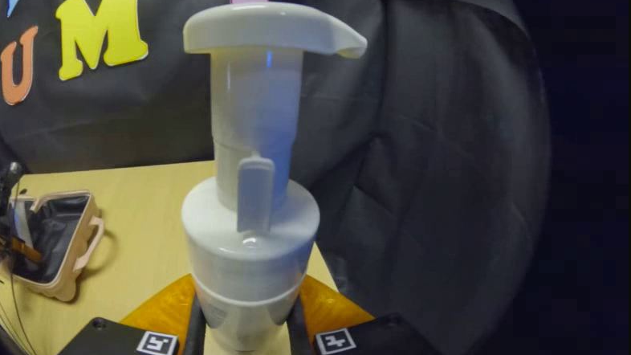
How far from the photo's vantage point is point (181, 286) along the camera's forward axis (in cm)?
10.6

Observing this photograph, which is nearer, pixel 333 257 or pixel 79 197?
pixel 79 197

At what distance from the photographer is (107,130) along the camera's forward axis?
541 mm

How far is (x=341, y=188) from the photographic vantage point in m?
1.050

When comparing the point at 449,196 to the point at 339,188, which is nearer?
the point at 449,196

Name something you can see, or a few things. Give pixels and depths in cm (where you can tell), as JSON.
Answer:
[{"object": "white pump bottle", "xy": [251, 247], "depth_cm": 6.9}, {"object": "suitcase", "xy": [62, 255]}]

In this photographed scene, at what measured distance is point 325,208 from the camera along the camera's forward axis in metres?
1.090

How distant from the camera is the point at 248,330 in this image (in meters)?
0.094

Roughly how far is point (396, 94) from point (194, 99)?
0.661 meters

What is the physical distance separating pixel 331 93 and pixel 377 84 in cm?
20.3

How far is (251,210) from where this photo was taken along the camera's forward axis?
2.68 inches

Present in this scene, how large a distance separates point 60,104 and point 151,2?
460mm

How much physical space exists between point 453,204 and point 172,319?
2.860ft

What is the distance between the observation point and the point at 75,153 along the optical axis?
0.538 m

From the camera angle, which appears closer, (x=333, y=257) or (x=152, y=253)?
(x=152, y=253)

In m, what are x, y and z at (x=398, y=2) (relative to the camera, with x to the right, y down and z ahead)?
(0.344, -0.646, 0.640)

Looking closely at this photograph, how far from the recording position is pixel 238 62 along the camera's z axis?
52mm

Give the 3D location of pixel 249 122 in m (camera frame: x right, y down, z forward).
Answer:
(-0.016, -0.016, 0.060)
